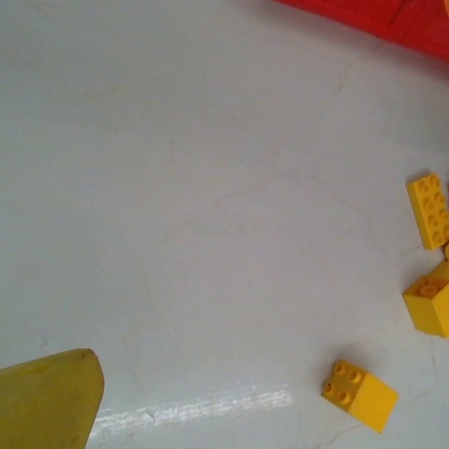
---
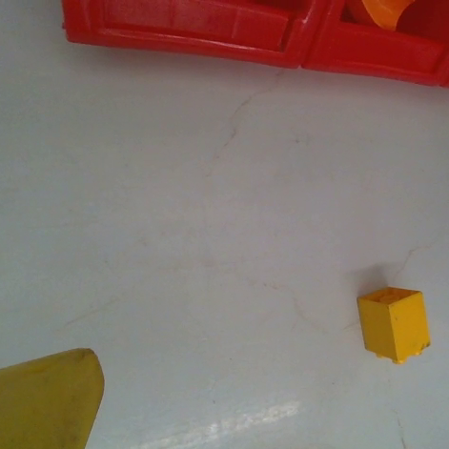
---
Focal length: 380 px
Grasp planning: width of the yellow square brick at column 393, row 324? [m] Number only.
0.045
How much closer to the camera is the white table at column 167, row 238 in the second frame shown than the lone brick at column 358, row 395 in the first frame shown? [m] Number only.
0.053
